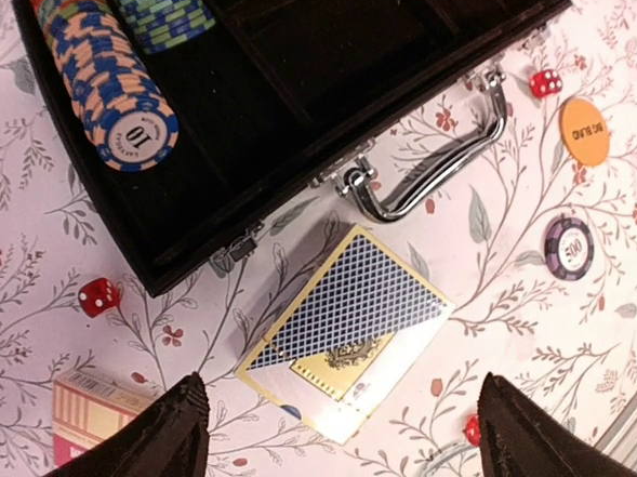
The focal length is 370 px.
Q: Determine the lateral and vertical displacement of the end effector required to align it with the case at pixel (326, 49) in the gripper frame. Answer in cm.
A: 1.0 cm left, 8.7 cm up
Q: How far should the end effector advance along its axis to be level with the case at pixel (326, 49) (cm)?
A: approximately 14.1 cm
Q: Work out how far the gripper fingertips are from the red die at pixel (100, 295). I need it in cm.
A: approximately 13.1 cm
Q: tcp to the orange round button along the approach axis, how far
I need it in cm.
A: approximately 15.5 cm
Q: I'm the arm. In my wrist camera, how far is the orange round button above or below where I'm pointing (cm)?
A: 5.2 cm up
